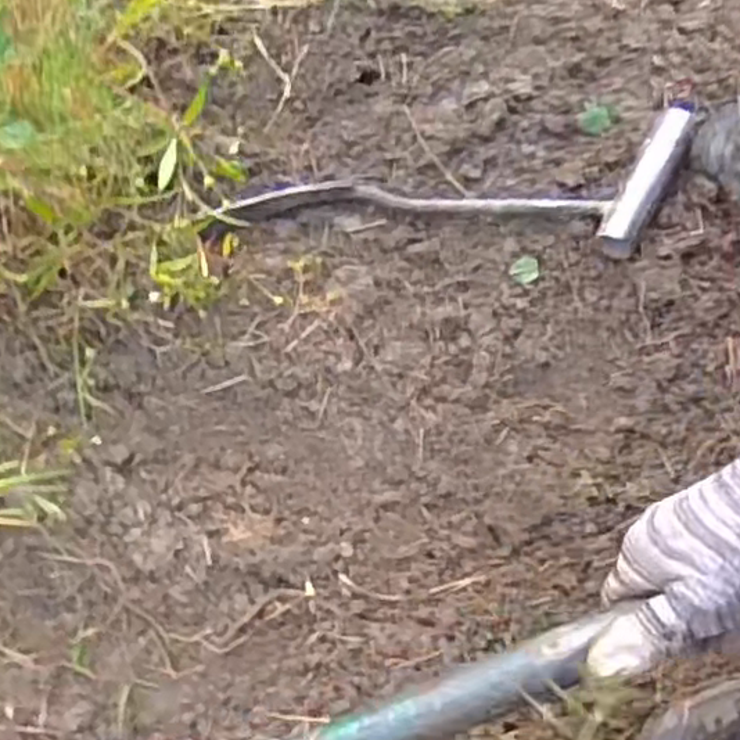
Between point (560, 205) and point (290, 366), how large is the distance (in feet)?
0.711

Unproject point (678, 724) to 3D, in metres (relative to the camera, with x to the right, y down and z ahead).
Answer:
(0.167, 0.192, 0.490)

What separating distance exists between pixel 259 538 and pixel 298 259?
194 millimetres

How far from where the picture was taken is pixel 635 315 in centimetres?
60.7

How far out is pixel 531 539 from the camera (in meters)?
0.547

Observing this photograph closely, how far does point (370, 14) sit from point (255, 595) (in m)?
0.439

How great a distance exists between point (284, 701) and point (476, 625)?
0.118m

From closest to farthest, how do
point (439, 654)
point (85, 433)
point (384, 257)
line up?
1. point (439, 654)
2. point (85, 433)
3. point (384, 257)

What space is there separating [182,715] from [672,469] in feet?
1.092

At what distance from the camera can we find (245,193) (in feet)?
2.140

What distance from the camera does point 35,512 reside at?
54.5 cm

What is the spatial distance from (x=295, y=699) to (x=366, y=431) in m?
0.166

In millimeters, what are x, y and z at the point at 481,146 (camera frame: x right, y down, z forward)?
(81, -162, 655)

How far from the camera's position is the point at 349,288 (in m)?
0.608

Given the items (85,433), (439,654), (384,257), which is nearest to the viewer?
(439,654)

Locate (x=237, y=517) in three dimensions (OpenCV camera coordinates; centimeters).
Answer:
(-8.1, 9.0, 55.1)

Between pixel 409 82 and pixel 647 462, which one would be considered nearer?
pixel 647 462

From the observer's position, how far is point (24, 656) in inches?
20.79

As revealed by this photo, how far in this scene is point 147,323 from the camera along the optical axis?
601 mm

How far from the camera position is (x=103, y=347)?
0.604 metres

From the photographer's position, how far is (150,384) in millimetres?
597

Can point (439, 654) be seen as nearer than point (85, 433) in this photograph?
Yes

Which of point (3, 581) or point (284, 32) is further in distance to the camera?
point (284, 32)
